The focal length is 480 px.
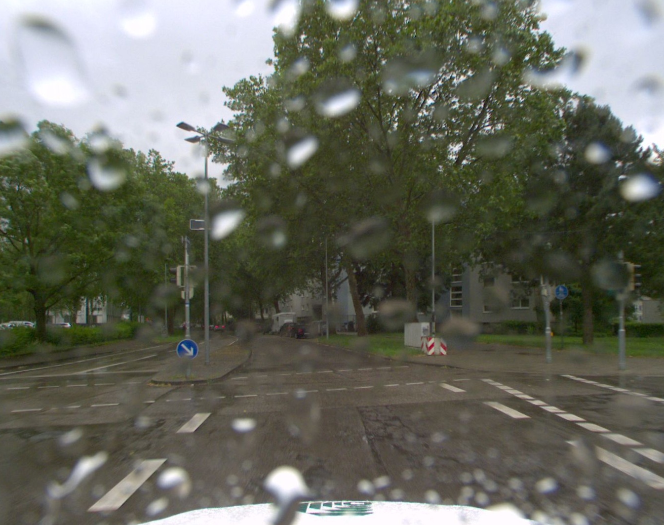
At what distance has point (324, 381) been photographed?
12.1 metres

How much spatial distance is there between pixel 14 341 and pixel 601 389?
83.7ft

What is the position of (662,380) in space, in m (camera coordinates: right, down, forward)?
(8.03, 2.85, 11.45)

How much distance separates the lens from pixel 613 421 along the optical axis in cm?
666

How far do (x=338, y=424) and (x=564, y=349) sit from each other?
16.8 metres

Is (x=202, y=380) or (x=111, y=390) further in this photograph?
(x=202, y=380)

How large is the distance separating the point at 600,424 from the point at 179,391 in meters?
8.53

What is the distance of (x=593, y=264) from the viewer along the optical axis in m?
23.6

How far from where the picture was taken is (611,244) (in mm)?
18596

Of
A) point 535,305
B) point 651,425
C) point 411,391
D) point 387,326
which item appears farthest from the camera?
point 387,326

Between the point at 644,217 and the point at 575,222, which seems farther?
the point at 575,222

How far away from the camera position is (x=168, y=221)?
2907 centimetres

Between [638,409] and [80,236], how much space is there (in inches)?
908

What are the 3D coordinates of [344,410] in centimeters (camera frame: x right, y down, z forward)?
(23, 250, 791)

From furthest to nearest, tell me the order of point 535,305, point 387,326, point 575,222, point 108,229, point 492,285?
point 492,285 > point 387,326 > point 535,305 > point 108,229 > point 575,222

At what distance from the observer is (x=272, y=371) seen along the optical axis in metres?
14.1

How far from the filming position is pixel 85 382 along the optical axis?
12222 millimetres

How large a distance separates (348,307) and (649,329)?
38.5 metres

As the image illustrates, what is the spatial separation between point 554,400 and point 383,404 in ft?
10.2

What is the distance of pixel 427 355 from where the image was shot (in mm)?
18681

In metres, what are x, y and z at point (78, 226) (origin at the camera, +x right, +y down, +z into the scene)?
(-12.65, -1.66, 24.12)

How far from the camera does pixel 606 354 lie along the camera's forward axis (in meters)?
17.8

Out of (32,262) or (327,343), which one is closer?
(32,262)
